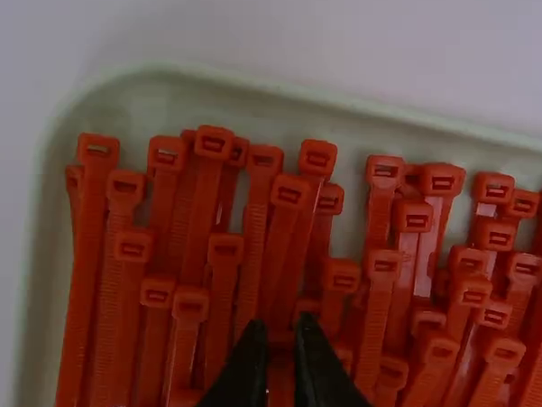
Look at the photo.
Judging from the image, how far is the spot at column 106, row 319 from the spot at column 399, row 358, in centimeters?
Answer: 8.4
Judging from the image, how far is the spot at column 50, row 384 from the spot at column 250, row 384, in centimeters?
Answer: 7.7
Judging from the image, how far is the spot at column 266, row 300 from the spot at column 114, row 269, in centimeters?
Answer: 4.3
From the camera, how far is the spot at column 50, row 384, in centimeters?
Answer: 10.4
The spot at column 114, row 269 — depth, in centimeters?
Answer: 9.7
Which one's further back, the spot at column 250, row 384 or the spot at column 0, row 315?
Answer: spot at column 0, row 315
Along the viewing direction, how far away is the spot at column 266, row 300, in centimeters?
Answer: 9.9
